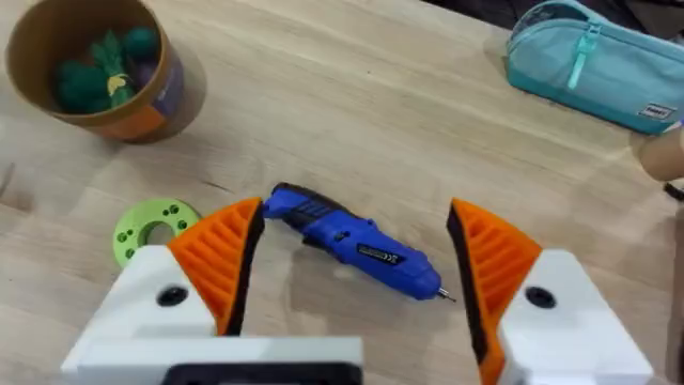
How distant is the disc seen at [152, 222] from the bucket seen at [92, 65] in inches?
7.2
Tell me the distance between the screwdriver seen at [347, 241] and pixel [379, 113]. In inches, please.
6.5
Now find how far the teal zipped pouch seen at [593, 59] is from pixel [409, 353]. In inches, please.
14.8
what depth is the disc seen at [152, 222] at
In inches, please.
16.2
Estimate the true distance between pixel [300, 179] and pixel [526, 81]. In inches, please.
11.6
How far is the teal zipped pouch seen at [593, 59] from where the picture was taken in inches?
16.7
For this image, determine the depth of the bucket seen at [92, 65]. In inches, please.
16.5
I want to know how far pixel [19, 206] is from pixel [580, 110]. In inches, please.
25.9
